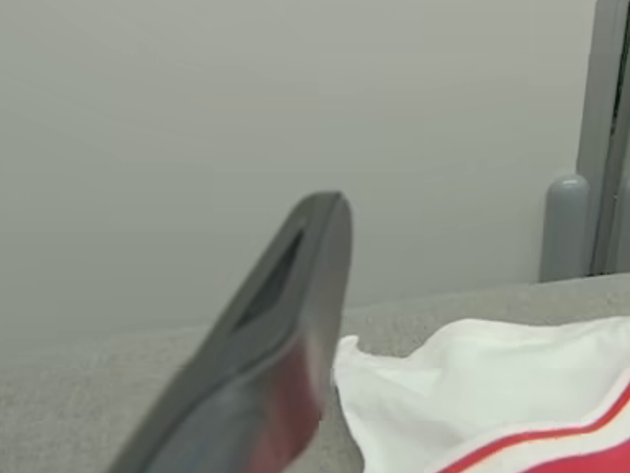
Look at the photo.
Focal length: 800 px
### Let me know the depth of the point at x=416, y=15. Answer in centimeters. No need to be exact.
~60 cm

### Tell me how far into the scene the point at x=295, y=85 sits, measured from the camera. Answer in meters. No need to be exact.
~0.63 m

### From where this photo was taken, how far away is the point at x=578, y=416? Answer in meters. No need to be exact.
~0.27 m

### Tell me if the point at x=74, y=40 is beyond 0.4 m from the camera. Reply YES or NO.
YES

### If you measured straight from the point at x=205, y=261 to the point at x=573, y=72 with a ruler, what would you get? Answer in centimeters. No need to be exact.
~34 cm

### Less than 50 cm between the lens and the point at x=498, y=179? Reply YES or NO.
NO

